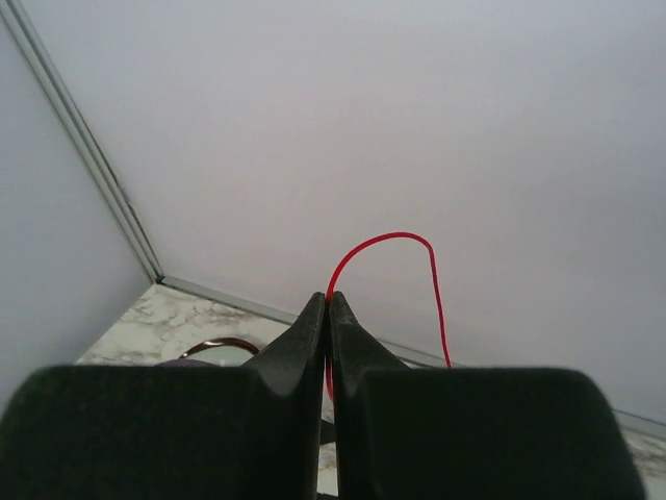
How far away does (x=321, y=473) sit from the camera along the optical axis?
3.04 inches

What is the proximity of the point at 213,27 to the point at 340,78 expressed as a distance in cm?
19.1

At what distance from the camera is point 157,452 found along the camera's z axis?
0.095ft

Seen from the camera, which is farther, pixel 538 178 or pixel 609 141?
pixel 538 178

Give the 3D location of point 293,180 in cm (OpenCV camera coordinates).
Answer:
(-6.6, -11.4, 65.5)

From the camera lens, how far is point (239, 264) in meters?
0.873

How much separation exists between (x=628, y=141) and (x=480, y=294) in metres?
0.296

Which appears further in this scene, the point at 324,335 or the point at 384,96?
the point at 384,96

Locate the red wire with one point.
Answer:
(404, 234)

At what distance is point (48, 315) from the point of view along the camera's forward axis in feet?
2.721

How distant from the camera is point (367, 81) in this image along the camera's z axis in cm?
49.7

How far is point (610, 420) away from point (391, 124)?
52.3 cm

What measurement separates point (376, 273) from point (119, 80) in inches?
21.44

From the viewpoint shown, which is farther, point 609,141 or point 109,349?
point 109,349

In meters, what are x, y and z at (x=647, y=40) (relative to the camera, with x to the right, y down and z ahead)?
(0.279, -0.189, 0.362)

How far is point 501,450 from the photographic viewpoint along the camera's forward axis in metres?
0.029

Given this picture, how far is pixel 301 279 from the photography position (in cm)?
81.4

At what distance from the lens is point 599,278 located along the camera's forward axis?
0.533m
